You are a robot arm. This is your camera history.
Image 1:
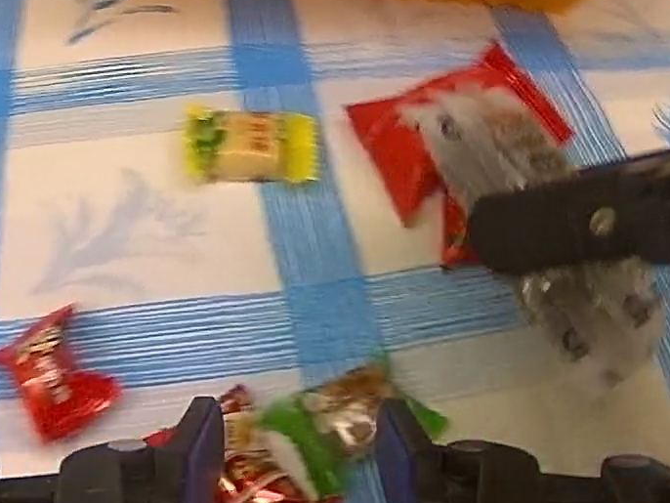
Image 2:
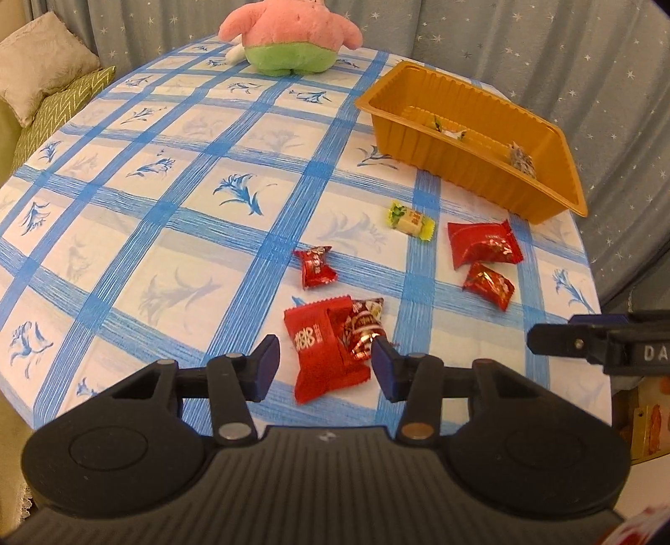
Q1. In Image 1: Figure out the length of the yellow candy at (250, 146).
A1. 0.047 m

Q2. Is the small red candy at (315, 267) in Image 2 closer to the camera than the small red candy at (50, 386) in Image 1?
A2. No

